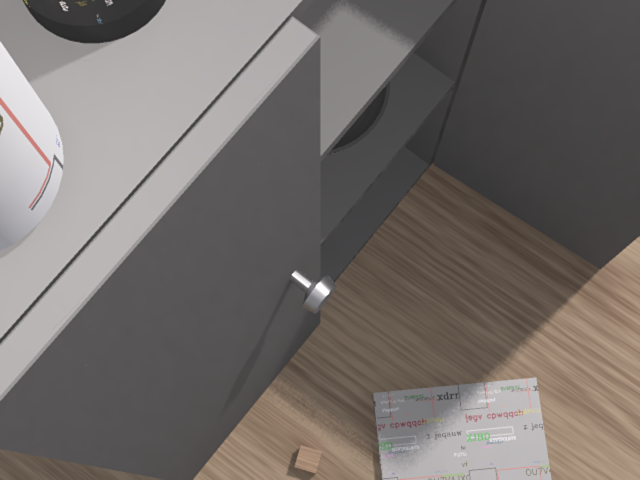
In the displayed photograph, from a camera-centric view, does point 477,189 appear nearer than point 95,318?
No

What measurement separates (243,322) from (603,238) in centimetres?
42.9

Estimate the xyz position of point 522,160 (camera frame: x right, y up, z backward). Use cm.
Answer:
(18.0, 7.1, -89.3)

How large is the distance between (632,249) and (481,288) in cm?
15.9

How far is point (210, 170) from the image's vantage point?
0.383 metres

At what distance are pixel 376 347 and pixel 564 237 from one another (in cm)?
21.5

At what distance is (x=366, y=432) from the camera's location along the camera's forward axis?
0.967m

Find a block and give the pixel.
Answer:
(308, 459)

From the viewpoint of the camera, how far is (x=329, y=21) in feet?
2.022

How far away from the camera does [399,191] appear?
101.9 centimetres

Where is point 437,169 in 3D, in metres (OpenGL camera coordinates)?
(0.121, 0.073, -1.036)

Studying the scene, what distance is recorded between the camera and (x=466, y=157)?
37.97 inches

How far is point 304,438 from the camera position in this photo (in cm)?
96.5

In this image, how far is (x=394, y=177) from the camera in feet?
3.355

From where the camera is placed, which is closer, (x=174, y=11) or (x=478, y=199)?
(x=174, y=11)

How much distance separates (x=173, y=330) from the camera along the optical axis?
0.501m

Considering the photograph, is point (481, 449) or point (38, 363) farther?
point (481, 449)

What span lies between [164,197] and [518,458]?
660mm
